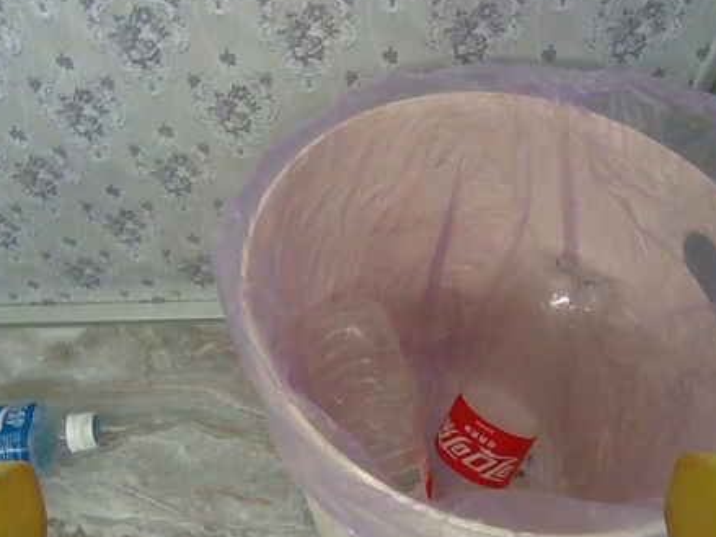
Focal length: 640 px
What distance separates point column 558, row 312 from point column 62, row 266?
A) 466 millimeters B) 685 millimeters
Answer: A)
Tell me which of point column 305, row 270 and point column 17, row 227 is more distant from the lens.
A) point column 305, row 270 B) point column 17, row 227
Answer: B)
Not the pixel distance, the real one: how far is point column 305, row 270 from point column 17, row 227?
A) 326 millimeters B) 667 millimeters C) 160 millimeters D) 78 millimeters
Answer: A)
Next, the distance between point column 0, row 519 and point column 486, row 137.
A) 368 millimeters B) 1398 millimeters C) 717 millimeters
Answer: A)
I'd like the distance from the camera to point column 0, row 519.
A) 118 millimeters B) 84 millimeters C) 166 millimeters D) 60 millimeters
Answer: B)
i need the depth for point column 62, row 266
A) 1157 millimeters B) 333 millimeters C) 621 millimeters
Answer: C)
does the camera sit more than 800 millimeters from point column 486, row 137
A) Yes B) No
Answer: B)
